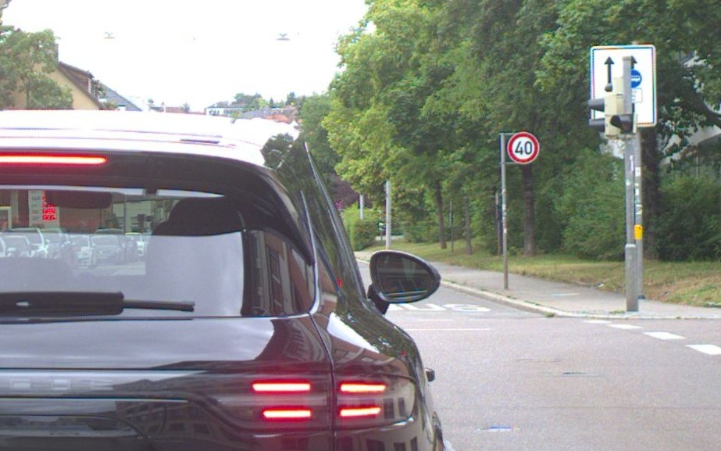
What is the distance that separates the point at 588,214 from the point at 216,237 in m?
67.7

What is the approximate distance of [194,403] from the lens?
5.33 metres

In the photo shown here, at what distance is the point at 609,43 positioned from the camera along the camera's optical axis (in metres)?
43.9

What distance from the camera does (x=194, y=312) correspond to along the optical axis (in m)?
5.49

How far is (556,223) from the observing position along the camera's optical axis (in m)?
75.9

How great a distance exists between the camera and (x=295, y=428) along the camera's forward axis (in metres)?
5.42

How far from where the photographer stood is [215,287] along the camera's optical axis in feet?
17.6

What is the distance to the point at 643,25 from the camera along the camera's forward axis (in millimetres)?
43530

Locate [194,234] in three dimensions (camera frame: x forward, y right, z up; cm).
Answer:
(553, -34, -2)

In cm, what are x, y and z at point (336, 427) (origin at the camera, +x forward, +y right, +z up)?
(553, -5, -41)

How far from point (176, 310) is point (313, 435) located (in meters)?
0.37

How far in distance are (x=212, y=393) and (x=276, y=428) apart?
0.17 metres

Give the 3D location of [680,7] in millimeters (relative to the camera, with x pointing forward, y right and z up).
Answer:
(42404, 5058, 3421)

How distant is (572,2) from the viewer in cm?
5173

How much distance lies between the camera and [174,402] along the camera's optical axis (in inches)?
210
